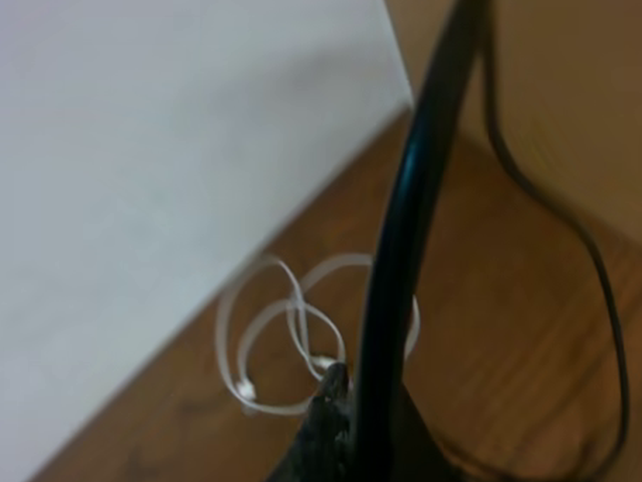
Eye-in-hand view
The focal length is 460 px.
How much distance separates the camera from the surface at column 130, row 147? Approximately 13.8 inches
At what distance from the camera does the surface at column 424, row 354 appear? Approximately 15.7 inches
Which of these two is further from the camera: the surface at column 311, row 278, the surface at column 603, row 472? The surface at column 311, row 278
